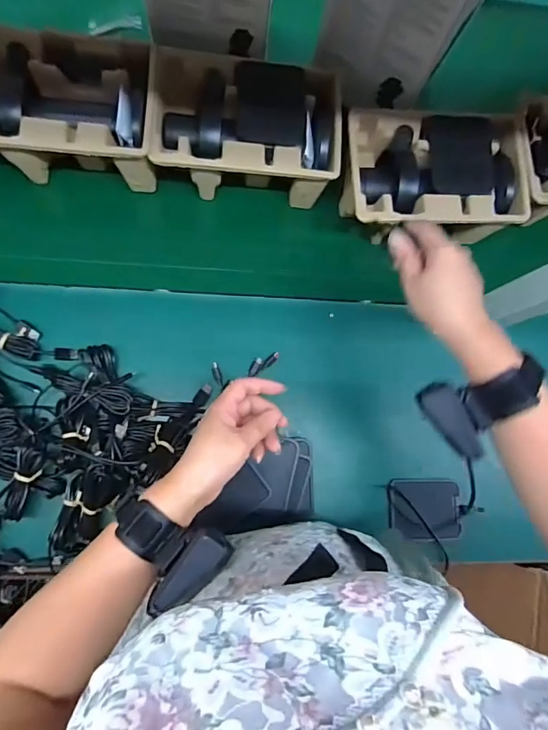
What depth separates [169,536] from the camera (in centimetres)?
35.9

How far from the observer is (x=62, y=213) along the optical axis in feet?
2.23

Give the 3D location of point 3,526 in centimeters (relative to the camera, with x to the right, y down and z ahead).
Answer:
(-32.0, 19.0, 53.4)

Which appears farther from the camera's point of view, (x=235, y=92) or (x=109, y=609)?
(x=235, y=92)

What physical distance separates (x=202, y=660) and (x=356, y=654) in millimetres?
76

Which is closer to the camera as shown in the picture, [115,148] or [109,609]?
[109,609]

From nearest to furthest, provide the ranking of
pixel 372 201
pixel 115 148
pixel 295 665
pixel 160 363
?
pixel 295 665 → pixel 115 148 → pixel 372 201 → pixel 160 363

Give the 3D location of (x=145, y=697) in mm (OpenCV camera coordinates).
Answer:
(-58, 149, 203)

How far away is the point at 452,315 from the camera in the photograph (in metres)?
0.38

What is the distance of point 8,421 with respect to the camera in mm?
531

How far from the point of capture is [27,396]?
0.55 metres

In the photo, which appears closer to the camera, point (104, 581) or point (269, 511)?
point (104, 581)

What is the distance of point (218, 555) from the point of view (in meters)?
0.36

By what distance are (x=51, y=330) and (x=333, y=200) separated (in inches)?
16.39

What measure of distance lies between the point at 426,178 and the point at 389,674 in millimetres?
533

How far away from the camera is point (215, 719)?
194mm

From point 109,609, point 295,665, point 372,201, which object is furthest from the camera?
point 372,201

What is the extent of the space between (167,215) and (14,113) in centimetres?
24.8

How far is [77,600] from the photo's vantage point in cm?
33.5

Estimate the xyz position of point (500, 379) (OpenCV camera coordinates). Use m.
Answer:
(0.180, 0.012, 0.359)

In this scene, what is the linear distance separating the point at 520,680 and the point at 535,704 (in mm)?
17

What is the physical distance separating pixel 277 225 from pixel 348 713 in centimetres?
63.0

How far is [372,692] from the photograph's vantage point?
205 mm
